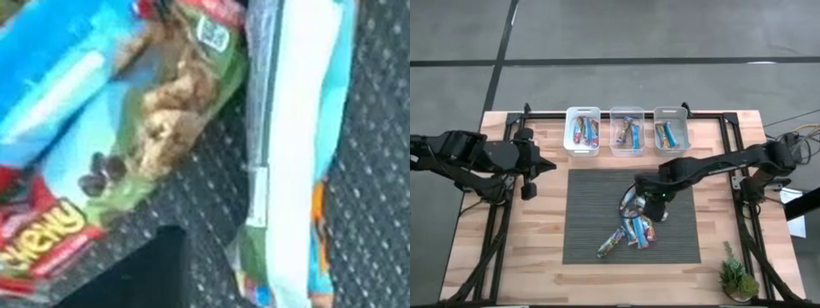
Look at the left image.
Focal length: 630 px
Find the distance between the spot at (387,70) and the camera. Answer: approximately 19.4 cm
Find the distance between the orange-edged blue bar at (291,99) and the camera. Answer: approximately 17.6 cm
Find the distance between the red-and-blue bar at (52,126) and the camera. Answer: approximately 20.0 cm
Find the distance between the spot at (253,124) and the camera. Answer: approximately 18.5 cm
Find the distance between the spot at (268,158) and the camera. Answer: approximately 18.1 cm
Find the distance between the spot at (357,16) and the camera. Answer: approximately 19.1 cm
